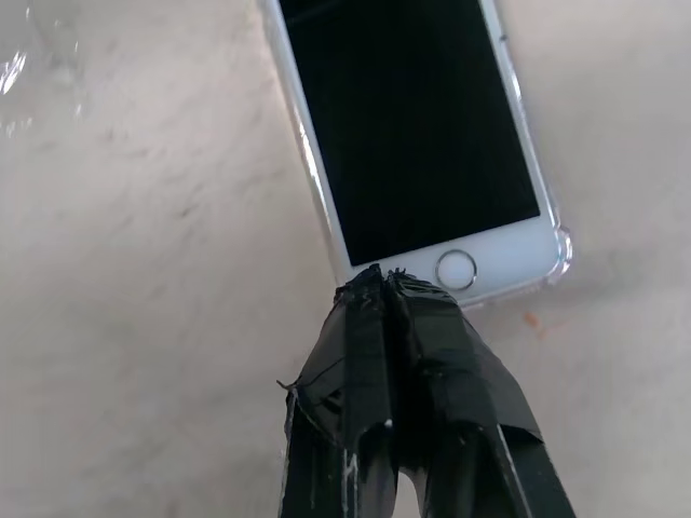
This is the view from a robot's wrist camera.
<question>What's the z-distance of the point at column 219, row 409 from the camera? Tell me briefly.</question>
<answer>Approximately 107mm.</answer>
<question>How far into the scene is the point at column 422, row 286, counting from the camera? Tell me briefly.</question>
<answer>About 89mm from the camera.</answer>
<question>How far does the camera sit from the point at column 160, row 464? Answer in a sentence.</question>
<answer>I'd say 107mm.</answer>
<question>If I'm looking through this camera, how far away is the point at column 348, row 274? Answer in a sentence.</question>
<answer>It's about 109mm away.</answer>
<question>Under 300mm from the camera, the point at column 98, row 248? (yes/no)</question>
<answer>yes</answer>
